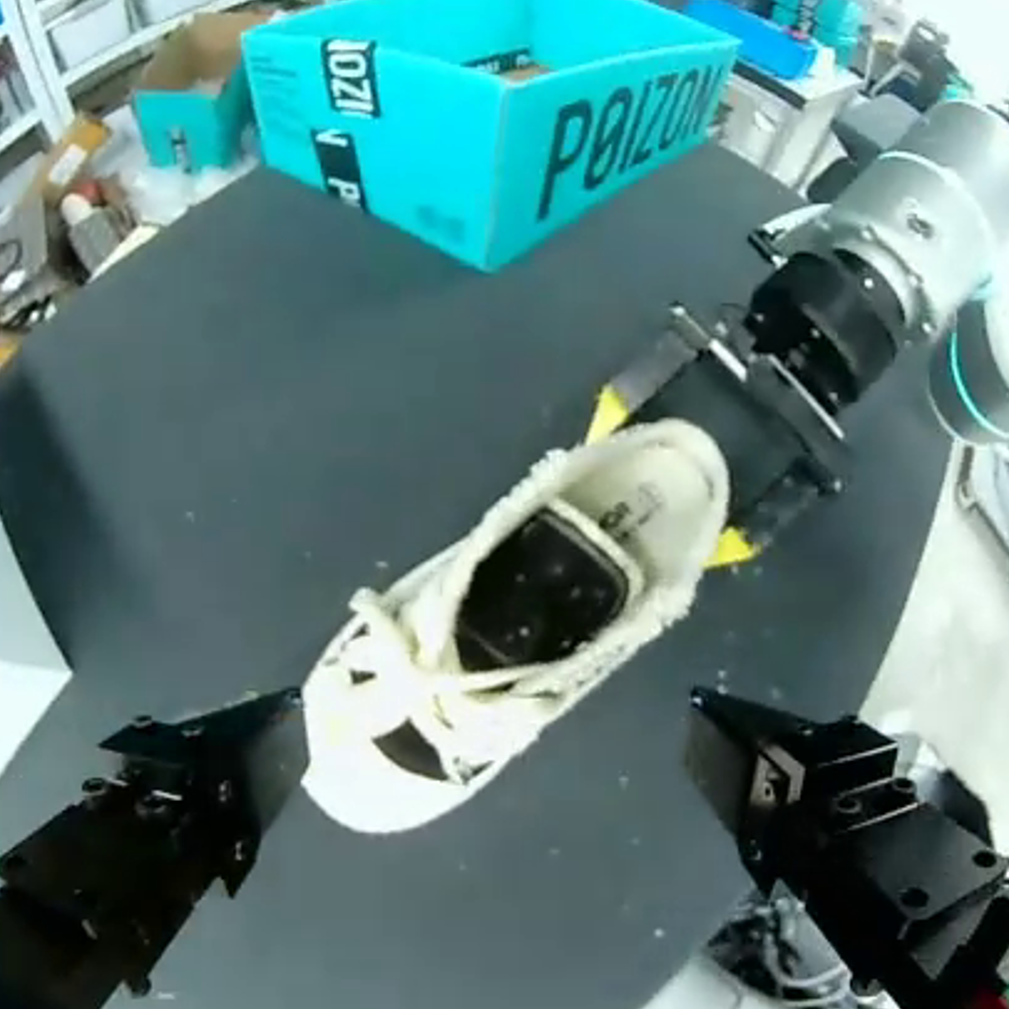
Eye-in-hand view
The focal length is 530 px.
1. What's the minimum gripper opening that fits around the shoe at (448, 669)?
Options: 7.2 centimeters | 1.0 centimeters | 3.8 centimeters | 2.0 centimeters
7.2 centimeters
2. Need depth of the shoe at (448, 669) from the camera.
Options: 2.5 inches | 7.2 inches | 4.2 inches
7.2 inches
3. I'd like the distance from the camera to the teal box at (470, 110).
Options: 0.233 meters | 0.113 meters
0.233 meters
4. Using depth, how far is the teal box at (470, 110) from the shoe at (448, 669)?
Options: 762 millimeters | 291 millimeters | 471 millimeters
291 millimeters
